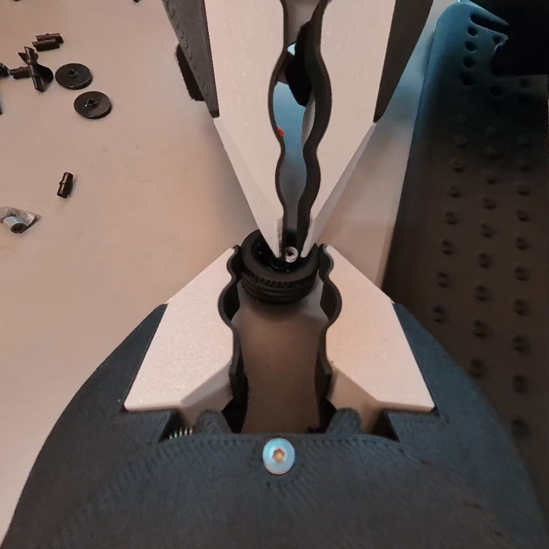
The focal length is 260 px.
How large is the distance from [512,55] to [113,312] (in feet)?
0.994

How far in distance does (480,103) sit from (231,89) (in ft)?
0.688

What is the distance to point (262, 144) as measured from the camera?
10.0 centimetres

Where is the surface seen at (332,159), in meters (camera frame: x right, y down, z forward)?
(0.024, -0.047, 0.105)

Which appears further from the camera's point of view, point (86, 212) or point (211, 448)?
point (86, 212)

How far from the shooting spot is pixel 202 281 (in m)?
0.105

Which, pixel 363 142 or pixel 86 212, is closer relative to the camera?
pixel 363 142

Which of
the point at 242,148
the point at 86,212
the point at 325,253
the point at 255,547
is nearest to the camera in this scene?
the point at 255,547

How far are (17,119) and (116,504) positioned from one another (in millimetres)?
248

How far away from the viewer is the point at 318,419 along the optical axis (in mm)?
138

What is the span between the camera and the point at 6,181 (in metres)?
0.167

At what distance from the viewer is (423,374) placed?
67 millimetres

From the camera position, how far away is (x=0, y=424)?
0.421ft

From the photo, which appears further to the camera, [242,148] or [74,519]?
[242,148]

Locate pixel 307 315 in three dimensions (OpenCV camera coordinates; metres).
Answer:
(0.021, 0.025, 0.155)

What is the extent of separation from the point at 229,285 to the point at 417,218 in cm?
13.1

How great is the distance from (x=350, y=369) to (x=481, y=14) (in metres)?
0.341

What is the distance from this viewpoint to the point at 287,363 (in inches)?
5.76

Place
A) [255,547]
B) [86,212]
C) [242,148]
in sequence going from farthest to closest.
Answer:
[86,212], [242,148], [255,547]

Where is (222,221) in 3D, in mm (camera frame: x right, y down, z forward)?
(-34, -35, 170)

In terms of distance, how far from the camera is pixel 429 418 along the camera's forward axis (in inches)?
2.28

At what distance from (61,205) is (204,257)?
9.5cm

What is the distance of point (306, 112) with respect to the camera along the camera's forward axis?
0.450ft
